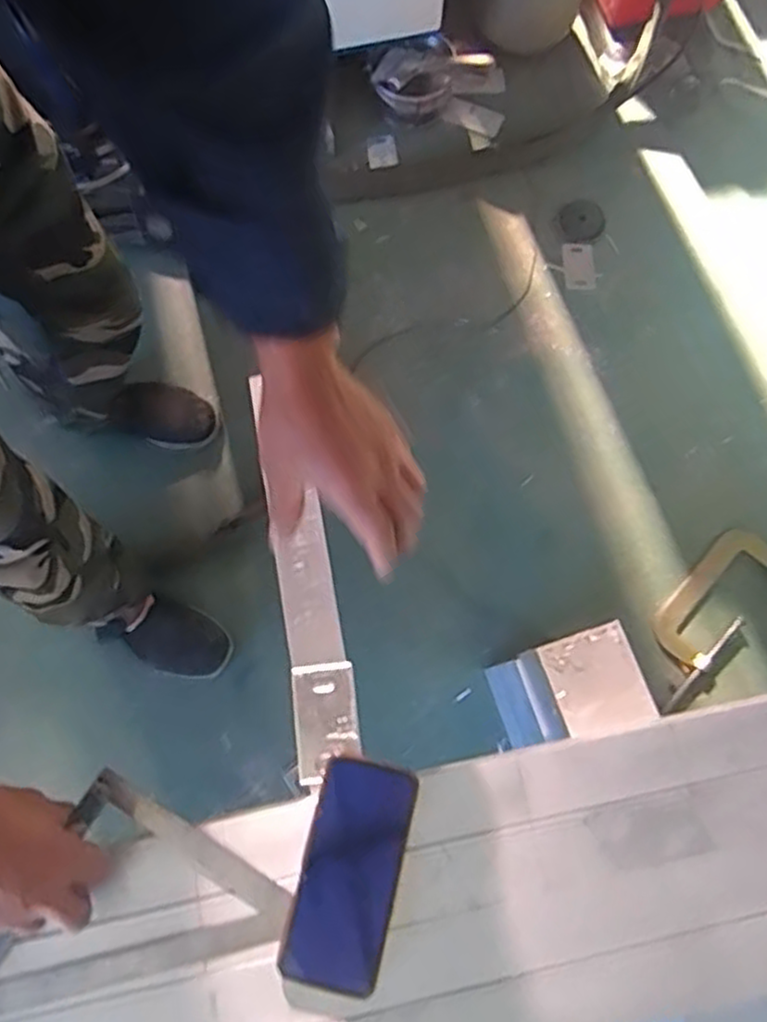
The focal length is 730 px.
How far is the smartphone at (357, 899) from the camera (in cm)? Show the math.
Edge pixels: (375, 761), (317, 1012)
Physical span across the line of sight ≈ 19.7 cm
Span in the image = √((375 − 317)² + (1012 − 761)²) = 258 px
Depth = focal length × physical span / span in the image = 730 × 19.7 / 258 = 55.7 cm
